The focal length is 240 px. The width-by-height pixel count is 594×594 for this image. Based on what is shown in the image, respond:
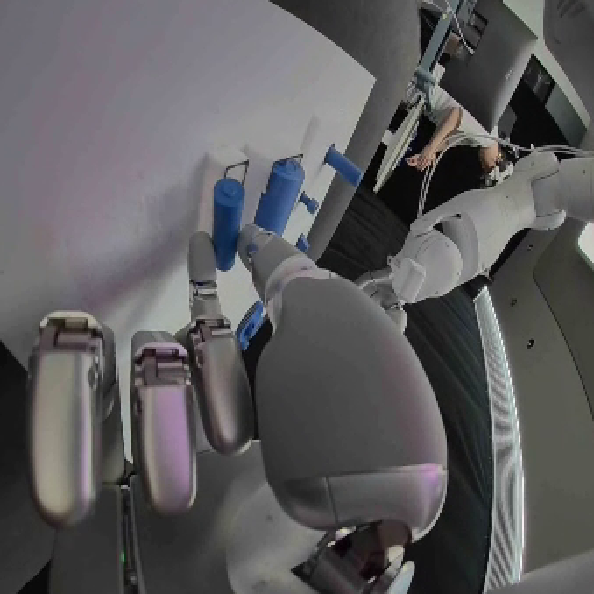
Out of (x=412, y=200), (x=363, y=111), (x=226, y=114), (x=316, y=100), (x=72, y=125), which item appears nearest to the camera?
(x=72, y=125)

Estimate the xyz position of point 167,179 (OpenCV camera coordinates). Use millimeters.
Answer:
(-61, -47, 97)

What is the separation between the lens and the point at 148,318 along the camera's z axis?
140 mm

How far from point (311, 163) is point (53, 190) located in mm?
233

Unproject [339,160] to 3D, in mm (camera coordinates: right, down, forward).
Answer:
(51, -122, 250)

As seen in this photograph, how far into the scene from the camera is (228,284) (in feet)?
0.774

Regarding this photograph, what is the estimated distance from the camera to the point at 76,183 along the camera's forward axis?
5.6 cm

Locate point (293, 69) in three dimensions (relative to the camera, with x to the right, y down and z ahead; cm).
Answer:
(0.3, -11.9, 12.9)

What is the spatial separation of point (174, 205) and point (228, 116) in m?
0.049

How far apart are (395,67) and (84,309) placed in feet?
1.710

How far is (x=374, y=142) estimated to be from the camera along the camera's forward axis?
0.523 m

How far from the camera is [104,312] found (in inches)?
3.89

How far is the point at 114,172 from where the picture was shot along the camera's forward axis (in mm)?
69

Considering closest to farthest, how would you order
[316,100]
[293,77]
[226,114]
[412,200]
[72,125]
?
[72,125], [226,114], [293,77], [316,100], [412,200]

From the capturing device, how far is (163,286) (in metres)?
0.139

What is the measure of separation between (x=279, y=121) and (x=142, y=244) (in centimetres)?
11.5

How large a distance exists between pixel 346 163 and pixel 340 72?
8.1 centimetres

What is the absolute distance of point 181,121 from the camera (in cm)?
8.6

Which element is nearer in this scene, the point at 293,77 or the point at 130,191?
the point at 130,191

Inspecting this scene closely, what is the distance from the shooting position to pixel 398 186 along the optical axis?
2349 mm

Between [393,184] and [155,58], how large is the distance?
8.846 feet

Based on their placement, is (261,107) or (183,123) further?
(261,107)
